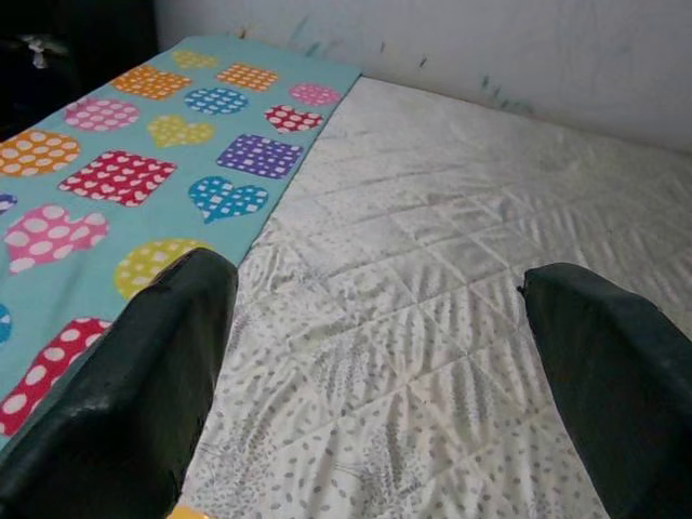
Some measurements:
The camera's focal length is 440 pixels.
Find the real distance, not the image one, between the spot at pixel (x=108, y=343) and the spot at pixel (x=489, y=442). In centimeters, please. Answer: About 48.5 cm
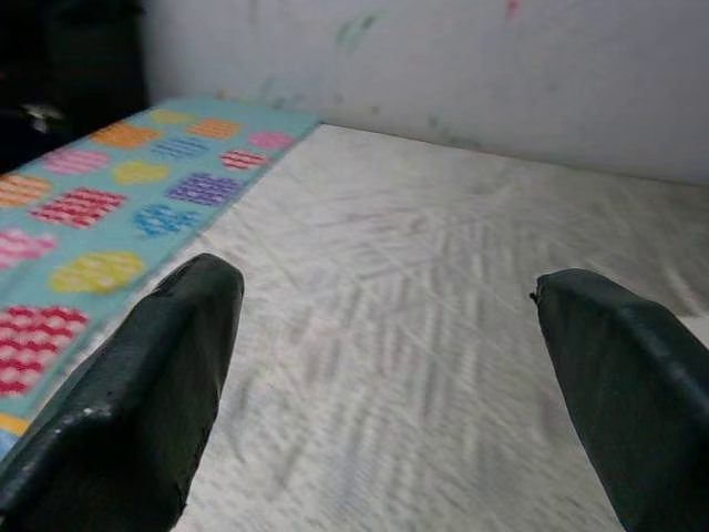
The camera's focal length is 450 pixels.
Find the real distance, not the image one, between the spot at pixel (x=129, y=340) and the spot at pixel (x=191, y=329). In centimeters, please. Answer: About 0.9 cm
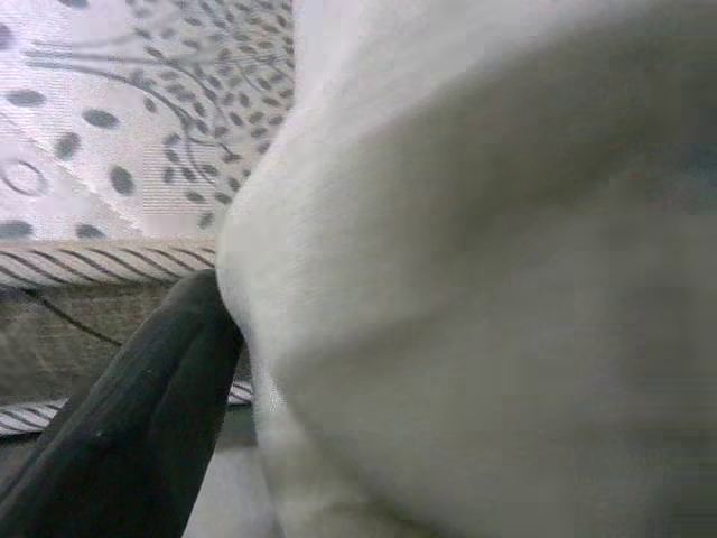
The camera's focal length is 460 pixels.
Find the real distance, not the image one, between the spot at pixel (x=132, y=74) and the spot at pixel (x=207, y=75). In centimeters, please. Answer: About 2.1 cm
